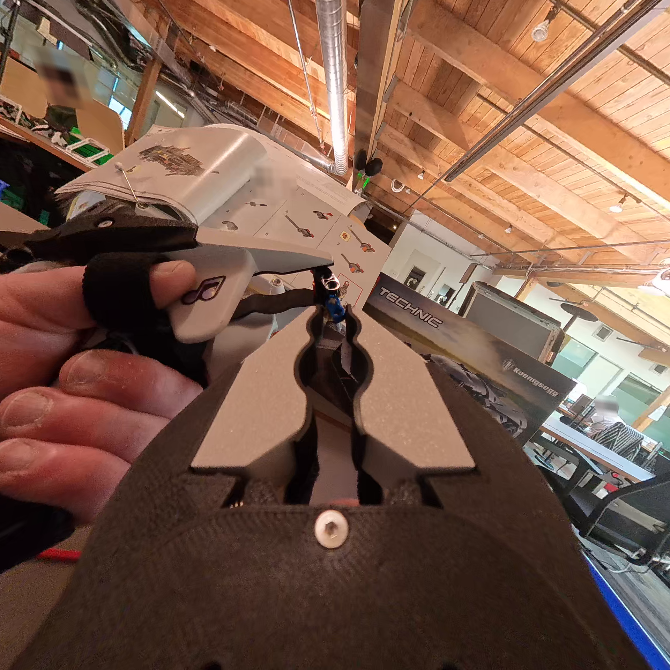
Question: What's the straight distance from the spot at (569, 409) over to the blue pin at (333, 307), in m? Answer in a sentence.
Answer: distance from the spot at (569, 409) to the blue pin at (333, 307) is roughly 5.18 metres

Question: From where the camera stands, is the blue pin at (333, 307) or the spot at (393, 295) closer? Answer in a sentence.
Answer: Checking the blue pin at (333, 307) against the spot at (393, 295), the one with less depth is the blue pin at (333, 307).

Question: How far is the spot at (157, 2) from me, looking through this camera, in m? Answer in a sentence.
Answer: Measured from the camera, the spot at (157, 2) is 4.49 metres away.

Question: Please report the distance between the lens and the spot at (659, 598). Give it in m. Answer in a sentence.
Answer: In this image, the depth of the spot at (659, 598) is roughly 2.06 metres.

Question: Estimate depth: the spot at (277, 11). Give it in m. Answer in a sentence.
Answer: The spot at (277, 11) appears at a camera distance of 3.62 metres.

Question: How far away does the spot at (28, 190) sit from the point where this was shot, in m? Answer in a sentence.
Answer: The camera is separated from the spot at (28, 190) by 1.89 metres.

Question: From this vantage point, how far off is the spot at (10, 36), in m? Answer in a sentence.
Answer: The spot at (10, 36) appears at a camera distance of 1.44 metres.

